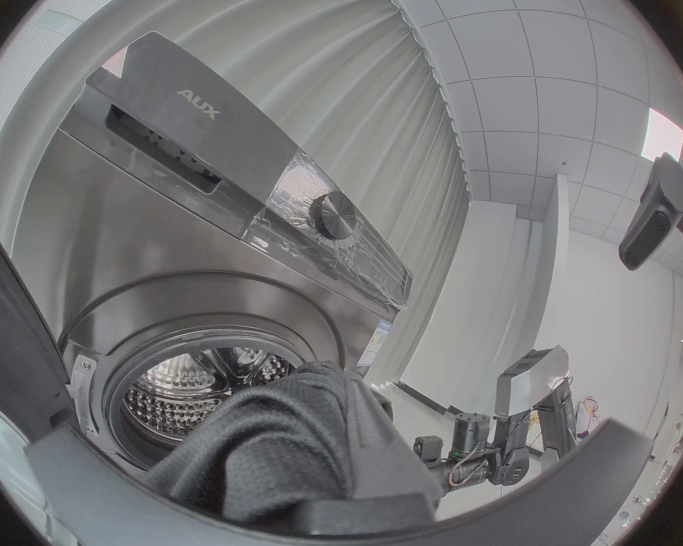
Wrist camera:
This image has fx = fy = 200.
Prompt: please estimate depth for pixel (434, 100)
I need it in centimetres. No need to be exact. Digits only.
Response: 132

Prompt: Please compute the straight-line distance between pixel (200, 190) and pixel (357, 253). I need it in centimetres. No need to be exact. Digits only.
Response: 21

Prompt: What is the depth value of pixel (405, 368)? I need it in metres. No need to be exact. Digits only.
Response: 2.30

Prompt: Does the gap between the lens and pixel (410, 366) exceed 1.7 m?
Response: Yes

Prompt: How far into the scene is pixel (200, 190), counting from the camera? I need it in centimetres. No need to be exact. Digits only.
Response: 14

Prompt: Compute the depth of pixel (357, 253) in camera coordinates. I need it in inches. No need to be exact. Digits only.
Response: 11

